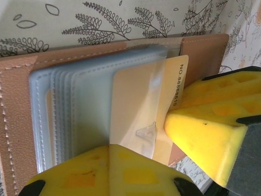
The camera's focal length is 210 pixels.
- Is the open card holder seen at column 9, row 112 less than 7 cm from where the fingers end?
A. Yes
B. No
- A. Yes
